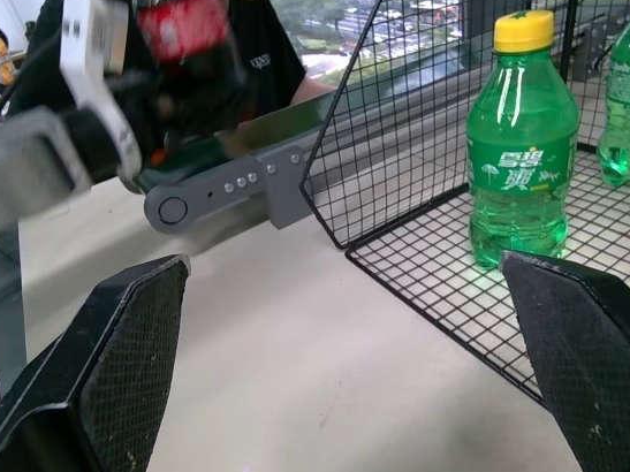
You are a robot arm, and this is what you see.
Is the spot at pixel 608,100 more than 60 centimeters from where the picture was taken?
no
